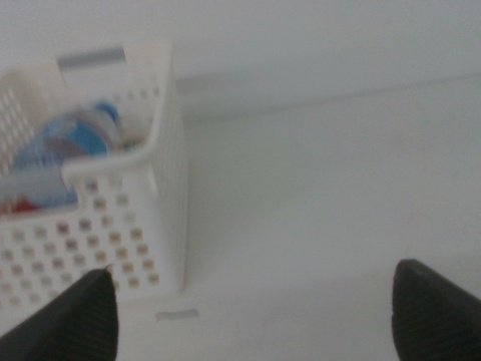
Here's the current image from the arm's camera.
Query: Compute the lateral displacement of the dustbin at (x=100, y=241) from the center of the fingertips. (in cm)
Result: left by 9.6
Query: What is the forward (approach-axis) distance from the jaw tips to the dustbin at (x=100, y=241) (cm)? Number only.
Result: 16.4
